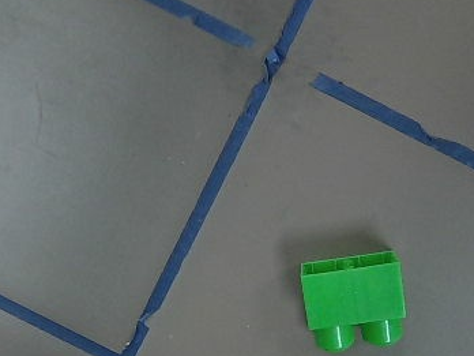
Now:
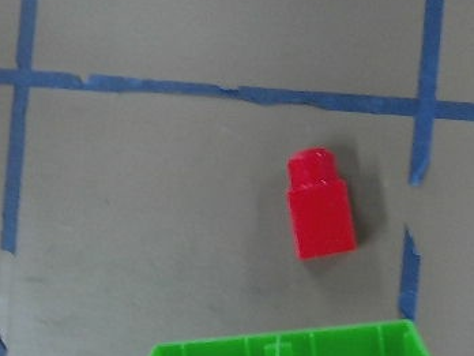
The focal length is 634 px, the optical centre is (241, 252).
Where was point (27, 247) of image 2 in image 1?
out of view
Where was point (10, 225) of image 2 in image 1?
out of view
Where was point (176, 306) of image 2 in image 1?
out of view
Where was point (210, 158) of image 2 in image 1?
out of view
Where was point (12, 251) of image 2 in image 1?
out of view
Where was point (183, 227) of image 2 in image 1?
out of view
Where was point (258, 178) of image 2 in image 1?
out of view
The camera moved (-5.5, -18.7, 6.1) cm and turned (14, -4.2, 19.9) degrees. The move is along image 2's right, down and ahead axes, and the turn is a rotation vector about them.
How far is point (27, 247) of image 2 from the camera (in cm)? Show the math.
Match in image 1: out of view, so can't triangulate
Estimated depth: about 38.2 cm
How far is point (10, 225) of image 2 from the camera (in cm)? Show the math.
Match in image 1: out of view, so can't triangulate
Estimated depth: about 38.3 cm
